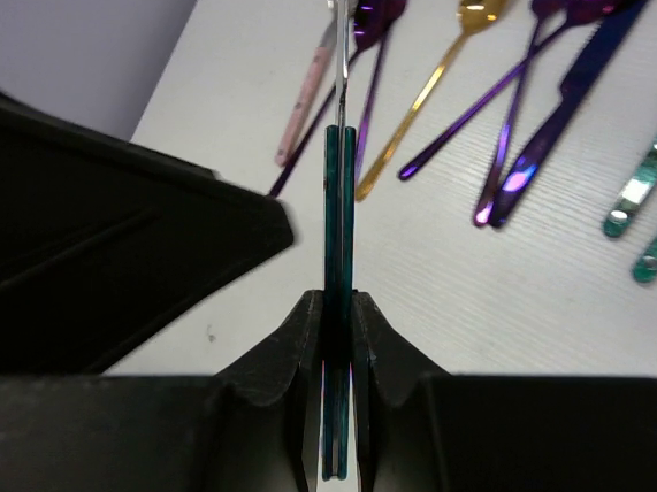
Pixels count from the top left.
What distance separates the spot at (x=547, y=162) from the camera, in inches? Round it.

11in

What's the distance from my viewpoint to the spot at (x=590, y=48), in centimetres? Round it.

29cm

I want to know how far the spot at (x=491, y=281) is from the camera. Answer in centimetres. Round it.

29cm

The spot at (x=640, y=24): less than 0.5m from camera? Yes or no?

Yes

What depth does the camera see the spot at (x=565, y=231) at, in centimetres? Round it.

27cm

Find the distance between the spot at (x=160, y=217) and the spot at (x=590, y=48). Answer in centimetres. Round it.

30cm

